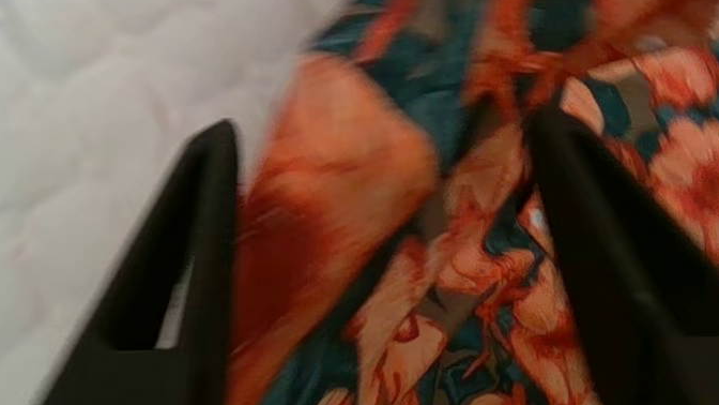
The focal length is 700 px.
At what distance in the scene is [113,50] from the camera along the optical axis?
0.452 m

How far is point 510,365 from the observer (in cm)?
41.9

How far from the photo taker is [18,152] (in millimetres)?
425

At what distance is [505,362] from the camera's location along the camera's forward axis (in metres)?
0.417

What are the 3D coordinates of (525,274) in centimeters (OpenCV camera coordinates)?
(10.1, 4.3, 43.1)

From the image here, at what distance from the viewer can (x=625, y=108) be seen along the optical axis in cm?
51.5

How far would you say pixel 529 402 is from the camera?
16.49 inches

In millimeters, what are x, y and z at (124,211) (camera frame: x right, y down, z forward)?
(-146, 5, 428)

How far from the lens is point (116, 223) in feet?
1.396

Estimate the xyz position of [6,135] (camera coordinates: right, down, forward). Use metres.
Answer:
(-0.222, -0.042, 0.426)

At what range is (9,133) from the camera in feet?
1.399

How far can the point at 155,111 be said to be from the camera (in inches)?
17.62
